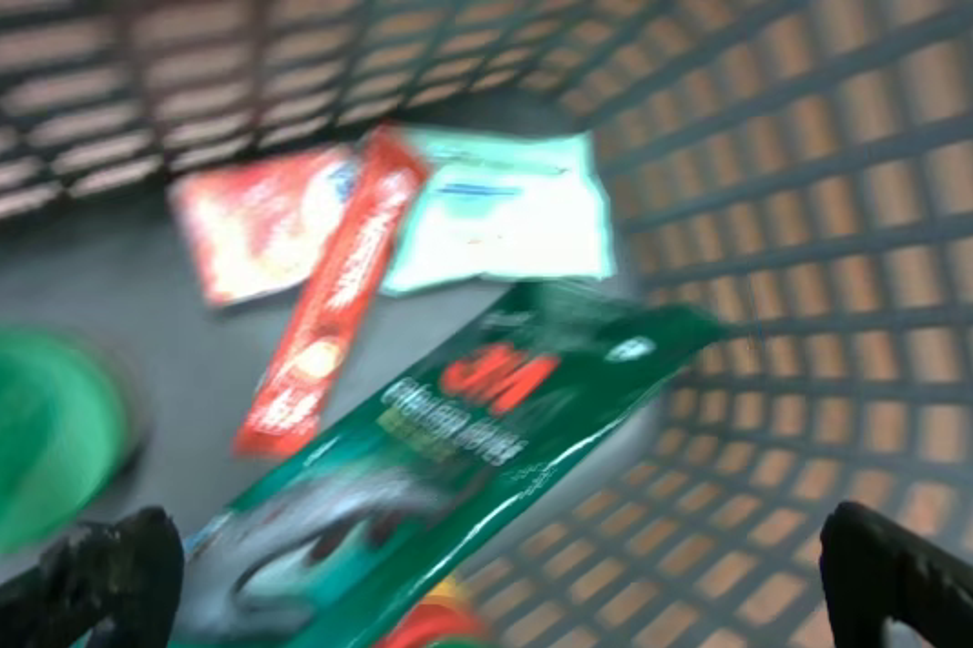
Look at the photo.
If a second camera were placed far out along the first camera's view direction, facing back at it, which object would it see as closer, the green-lidded jar located at 33,435 or the pale green pack located at 507,217? Answer: the pale green pack
After swapping the pale green pack located at 507,217 with the green-lidded jar located at 33,435, is the green-lidded jar located at 33,435 on the right or left side of the pale green pack located at 507,217, as seen by the camera? Answer: right
Which way, left or right in the image, would the pale green pack located at 507,217 be shoved if the green-lidded jar located at 33,435 were pushed straight into it? Answer: right
Would the green-lidded jar located at 33,435 need a longer hook than the pale green pack located at 507,217 to pull it in to the camera? Answer: no
Counting pixel columns from the left edge, does the plastic basket located at 848,139 come before the middle column? Answer: no
